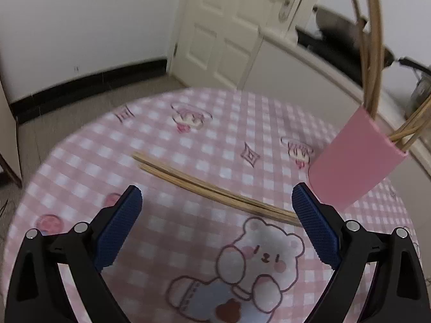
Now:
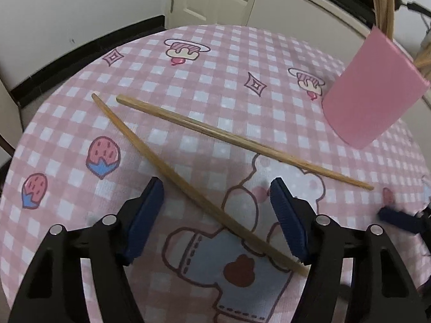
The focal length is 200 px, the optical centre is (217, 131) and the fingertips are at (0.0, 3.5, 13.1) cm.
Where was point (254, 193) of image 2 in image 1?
[243, 251]
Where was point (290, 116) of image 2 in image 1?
[279, 185]
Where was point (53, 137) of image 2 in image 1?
[68, 184]
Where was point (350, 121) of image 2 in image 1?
[332, 189]
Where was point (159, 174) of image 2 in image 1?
[165, 231]
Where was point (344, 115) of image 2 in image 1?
[327, 183]
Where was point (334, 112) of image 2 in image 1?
[319, 179]
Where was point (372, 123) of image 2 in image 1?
[353, 190]
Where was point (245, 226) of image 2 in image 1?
[235, 276]
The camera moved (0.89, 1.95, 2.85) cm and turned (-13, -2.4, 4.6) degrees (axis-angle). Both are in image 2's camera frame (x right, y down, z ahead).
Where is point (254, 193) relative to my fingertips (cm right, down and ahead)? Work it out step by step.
Same point in image 1: (243, 251)
Lens distortion: too large to triangulate
Estimated depth ≈ 13.0 cm
Right of the camera ≈ 2.5 cm
Down from the camera ≈ 4.2 cm
From the fingertips = (right, down, depth) - fingertips = (2.5, 4.2, 13.0) - (0.0, 3.5, 13.1) = (2.5, 0.7, -0.1) cm
Between the fingers? maybe
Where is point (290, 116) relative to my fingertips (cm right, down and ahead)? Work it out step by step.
Same point in image 1: (279, 185)
Lens distortion: too large to triangulate
Estimated depth ≈ 17.9 cm
Right of the camera ≈ 6.9 cm
Down from the camera ≈ -1.4 cm
From the fingertips = (right, down, depth) - fingertips = (6.9, -1.4, 17.9) - (0.0, 3.5, 13.1) = (6.9, -4.9, 4.8) cm
Between the fingers? no
